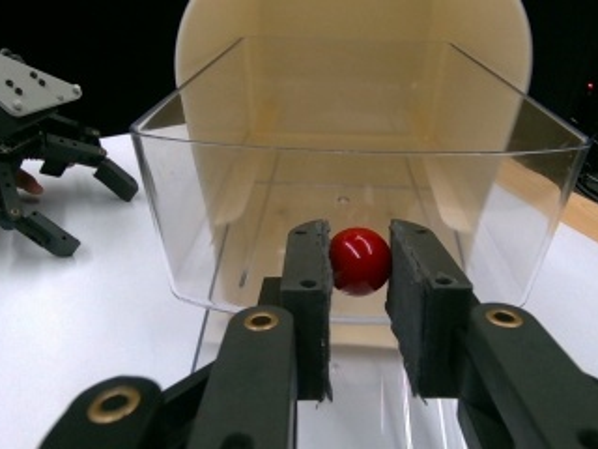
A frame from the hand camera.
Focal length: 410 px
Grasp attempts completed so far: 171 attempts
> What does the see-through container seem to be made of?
Clear plastic
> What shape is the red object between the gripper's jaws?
It is round like a ball.
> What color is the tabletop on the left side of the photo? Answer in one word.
White
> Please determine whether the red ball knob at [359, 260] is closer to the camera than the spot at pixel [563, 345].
Yes
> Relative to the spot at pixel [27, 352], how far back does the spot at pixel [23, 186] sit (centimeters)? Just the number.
12.8
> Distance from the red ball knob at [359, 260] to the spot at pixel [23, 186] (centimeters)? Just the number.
39.8
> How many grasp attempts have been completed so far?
171 attempts
